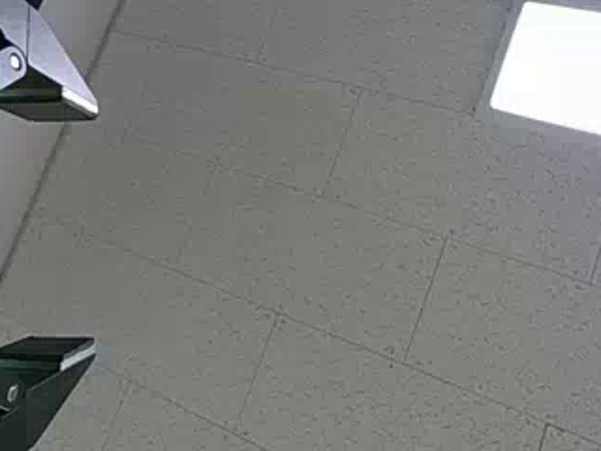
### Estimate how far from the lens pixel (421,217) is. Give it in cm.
Somewhere near 94.3 cm.

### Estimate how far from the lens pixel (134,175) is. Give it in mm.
Roughly 1079 mm from the viewpoint.

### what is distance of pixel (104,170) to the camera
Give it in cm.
109.7 cm from the camera.

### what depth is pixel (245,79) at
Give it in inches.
Its depth is about 42.5 in.

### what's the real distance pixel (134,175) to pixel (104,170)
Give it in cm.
The distance is about 9.7 cm.

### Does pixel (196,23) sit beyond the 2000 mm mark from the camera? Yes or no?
no

